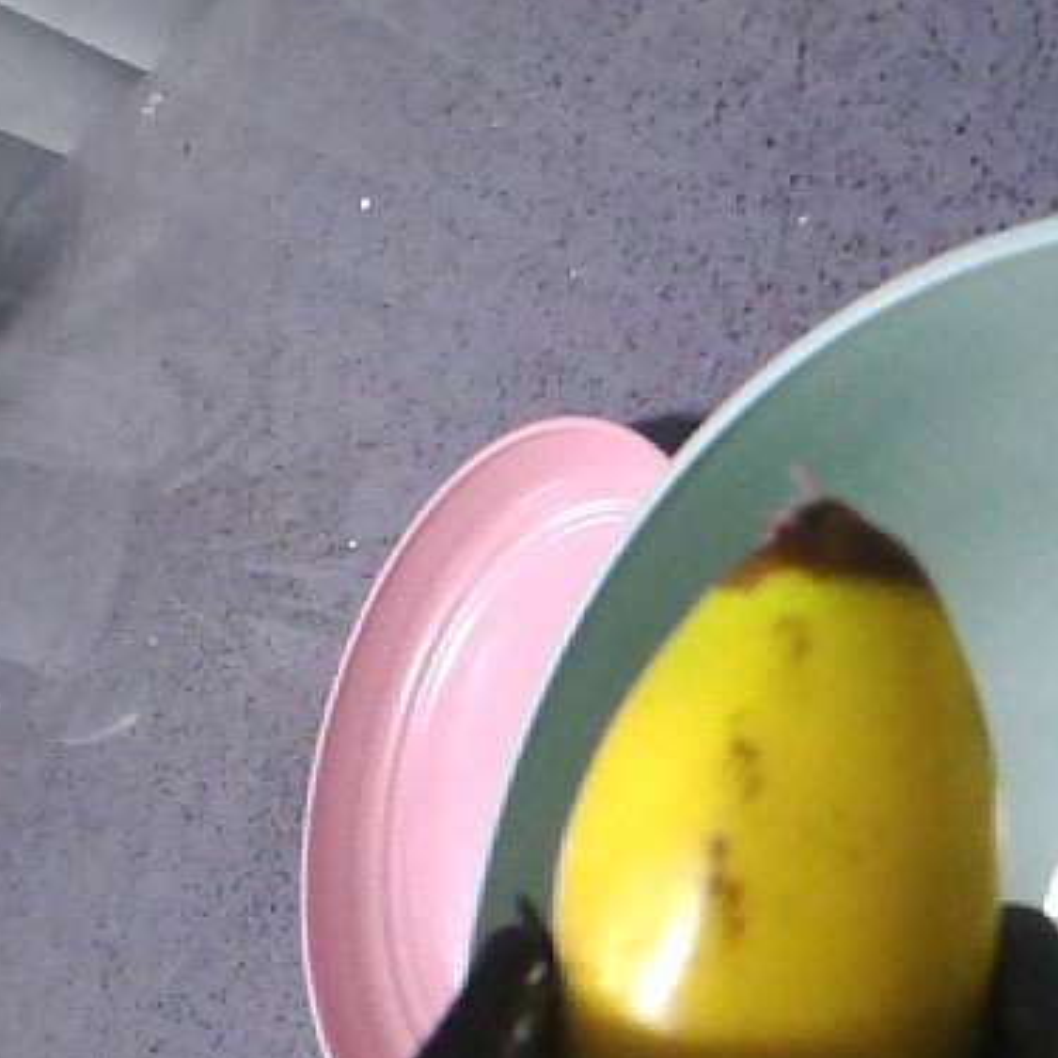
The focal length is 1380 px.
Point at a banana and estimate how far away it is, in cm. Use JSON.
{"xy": [777, 881], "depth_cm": 8.8}
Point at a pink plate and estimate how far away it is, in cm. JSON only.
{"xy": [478, 596], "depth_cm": 41.9}
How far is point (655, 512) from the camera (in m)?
0.210
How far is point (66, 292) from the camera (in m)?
0.925
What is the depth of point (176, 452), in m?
0.688
